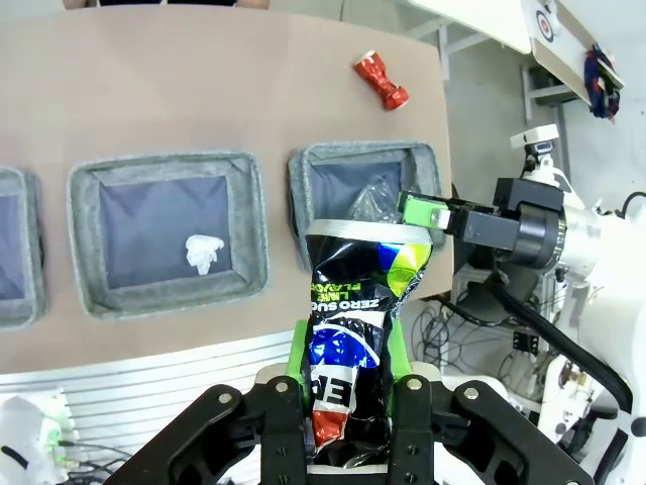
> If you measured from the camera, how much farther would the point at [446, 40] be than the point at [364, 460] in cm? Just the number.
182.2
> Does the point at [164, 32] or the point at [399, 401] sit farther from the camera?
point at [164, 32]
> So how far away from us is the point at [90, 313] in this picture in cm? Just the number.
42.4
> Give the depth of the point at [425, 314] relative to the camera. (in cm) Just the number.
205.3
